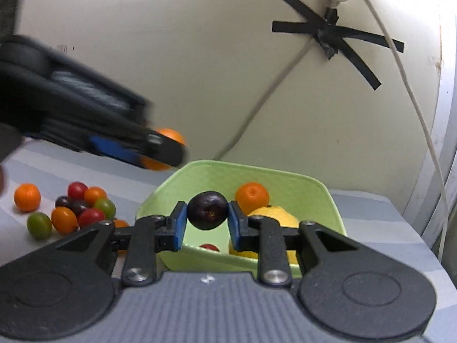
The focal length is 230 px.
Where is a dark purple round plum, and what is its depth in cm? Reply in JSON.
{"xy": [208, 209], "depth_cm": 12.9}
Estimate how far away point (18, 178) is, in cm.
30.9
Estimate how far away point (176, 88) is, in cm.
37.6
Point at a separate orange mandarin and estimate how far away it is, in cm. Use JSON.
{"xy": [27, 198], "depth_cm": 22.0}
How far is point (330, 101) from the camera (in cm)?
32.8
